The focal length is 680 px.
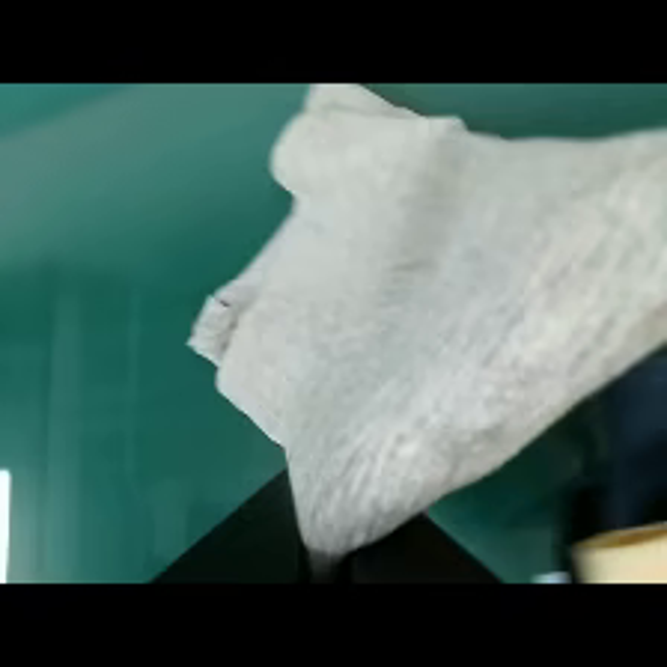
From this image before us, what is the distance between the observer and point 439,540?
115 mm

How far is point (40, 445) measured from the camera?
44.2 centimetres

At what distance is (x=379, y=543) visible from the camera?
0.118 meters

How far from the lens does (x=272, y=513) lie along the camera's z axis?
0.129 m

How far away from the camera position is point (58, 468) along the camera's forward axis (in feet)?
1.426
